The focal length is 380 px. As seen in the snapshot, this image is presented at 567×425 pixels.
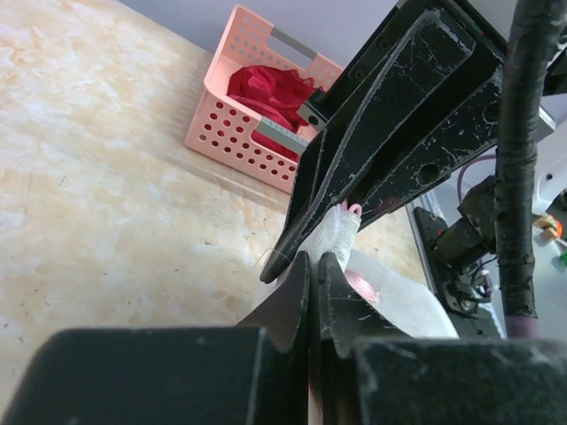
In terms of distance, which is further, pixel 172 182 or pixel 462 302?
pixel 462 302

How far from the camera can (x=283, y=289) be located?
10.3 centimetres

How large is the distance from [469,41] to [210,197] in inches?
12.32

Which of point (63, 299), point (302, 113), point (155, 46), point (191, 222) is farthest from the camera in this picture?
point (155, 46)

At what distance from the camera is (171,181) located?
1.285ft

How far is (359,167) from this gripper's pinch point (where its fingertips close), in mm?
41

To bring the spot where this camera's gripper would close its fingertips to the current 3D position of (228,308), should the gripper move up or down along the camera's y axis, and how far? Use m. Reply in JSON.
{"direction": "down", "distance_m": 0.062}

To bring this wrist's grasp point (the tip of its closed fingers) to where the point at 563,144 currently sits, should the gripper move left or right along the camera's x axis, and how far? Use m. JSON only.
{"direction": "right", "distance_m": 0.311}

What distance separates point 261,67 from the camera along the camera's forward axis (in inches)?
24.43

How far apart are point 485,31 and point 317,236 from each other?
100mm

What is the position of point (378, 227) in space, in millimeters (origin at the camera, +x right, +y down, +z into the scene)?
(136, 22, 537)

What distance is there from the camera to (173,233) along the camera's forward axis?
351mm

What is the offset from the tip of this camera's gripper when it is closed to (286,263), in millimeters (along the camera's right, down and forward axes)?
(-12, 2, 15)

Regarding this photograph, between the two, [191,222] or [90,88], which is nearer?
[191,222]

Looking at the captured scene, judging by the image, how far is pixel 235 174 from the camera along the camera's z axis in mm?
451

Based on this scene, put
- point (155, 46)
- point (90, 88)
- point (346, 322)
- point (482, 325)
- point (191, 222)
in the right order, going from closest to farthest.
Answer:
point (346, 322), point (191, 222), point (90, 88), point (482, 325), point (155, 46)

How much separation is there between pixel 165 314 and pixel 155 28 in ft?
1.503

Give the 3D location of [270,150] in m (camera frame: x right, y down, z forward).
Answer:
(-0.014, -0.070, 0.433)

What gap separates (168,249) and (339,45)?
50.5 cm

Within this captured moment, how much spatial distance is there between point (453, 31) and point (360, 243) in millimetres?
380

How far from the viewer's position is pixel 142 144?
0.405 metres

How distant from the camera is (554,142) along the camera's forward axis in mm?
421

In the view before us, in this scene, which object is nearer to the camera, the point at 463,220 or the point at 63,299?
the point at 63,299

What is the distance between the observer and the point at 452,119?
13.8cm

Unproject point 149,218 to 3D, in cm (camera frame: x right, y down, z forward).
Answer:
(-11.7, 0.5, 34.9)

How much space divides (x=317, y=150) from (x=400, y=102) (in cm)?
6.7

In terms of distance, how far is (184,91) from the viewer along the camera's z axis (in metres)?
0.510
